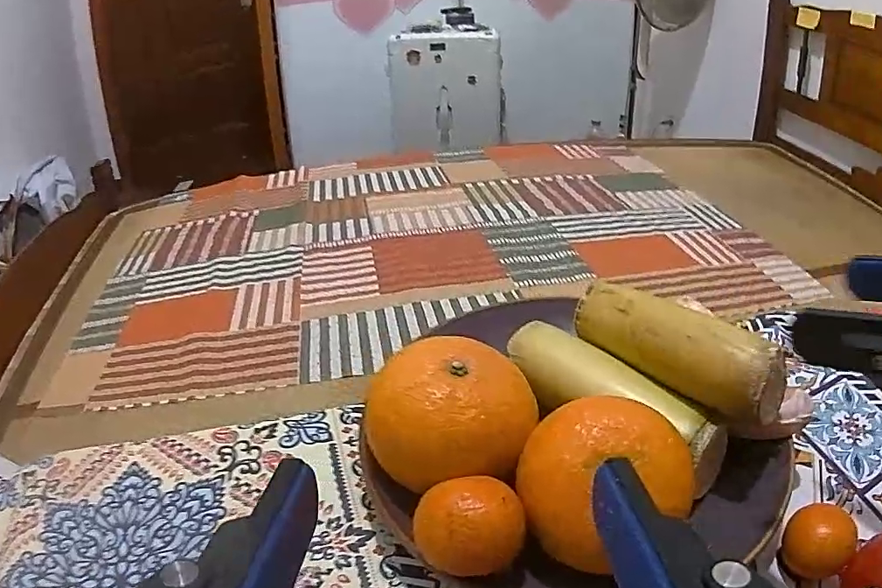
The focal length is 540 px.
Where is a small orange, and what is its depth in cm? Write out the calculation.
Location: (468, 522)
Edge pixels: (413, 526), (524, 526)
Size in pixels = 524 - 413 = 111 px
True size ≈ 3.6 cm
Distance from the camera = focal length * true size / size in pixels = 540 * 3.6 / 111 = 17.5 cm
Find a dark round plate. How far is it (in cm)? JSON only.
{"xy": [735, 518], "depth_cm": 18.7}
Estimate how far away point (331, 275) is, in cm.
77.5
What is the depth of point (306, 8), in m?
1.659
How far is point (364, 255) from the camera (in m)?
0.824
